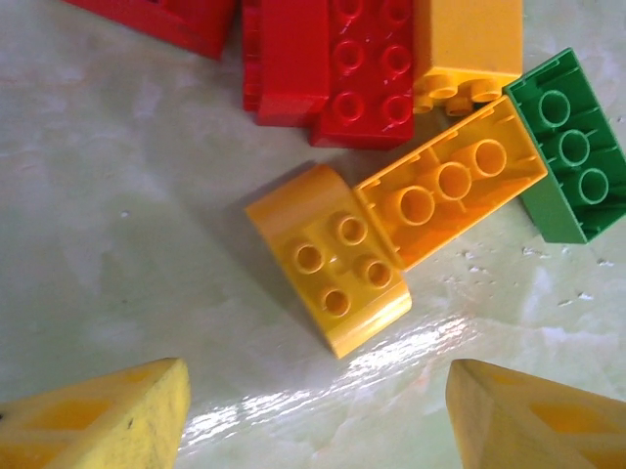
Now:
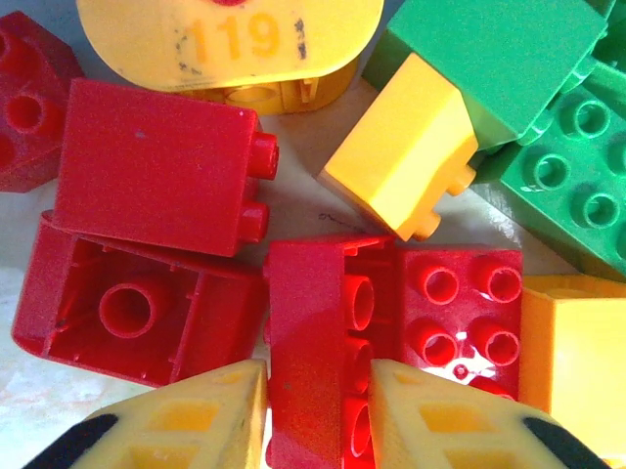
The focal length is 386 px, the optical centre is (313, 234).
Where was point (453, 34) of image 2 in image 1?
out of view
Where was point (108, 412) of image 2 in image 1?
on the gripper
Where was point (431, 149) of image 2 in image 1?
out of view
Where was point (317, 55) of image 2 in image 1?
out of view
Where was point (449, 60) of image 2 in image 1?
out of view
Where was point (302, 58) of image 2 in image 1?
out of view
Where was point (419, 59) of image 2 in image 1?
out of view
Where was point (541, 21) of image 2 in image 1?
out of view
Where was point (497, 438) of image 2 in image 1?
on the gripper
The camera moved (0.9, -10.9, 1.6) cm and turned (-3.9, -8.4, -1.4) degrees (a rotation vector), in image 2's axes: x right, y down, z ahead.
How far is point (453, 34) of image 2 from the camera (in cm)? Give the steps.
Same point in image 1: out of view, so can't triangulate
Depth ≈ 8.2 cm
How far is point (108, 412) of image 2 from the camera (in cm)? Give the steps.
Same point in image 1: it moves with the camera, so can't triangulate
Depth ≈ 6.5 cm
